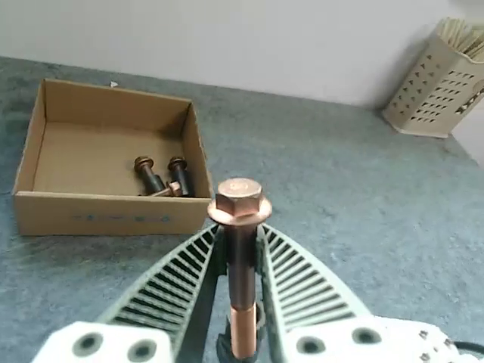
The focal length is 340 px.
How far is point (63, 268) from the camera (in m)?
0.270
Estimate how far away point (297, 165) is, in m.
0.480
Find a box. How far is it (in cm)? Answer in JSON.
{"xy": [84, 151], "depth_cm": 35.5}
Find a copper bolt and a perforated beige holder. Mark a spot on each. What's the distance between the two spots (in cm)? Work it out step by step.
Copper bolt: at (240, 265), depth ~ 12.2 cm
Perforated beige holder: at (442, 79), depth ~ 55.9 cm
Offset across the image ~ 38.1 cm
Depth offset = 55.9 - 12.2 = 43.7 cm
Total distance = sqrt(offset across the image**2 + depth offset**2) = sqrt(38.1**2 + 43.7**2) = 58.0 cm
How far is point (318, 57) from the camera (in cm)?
54.3
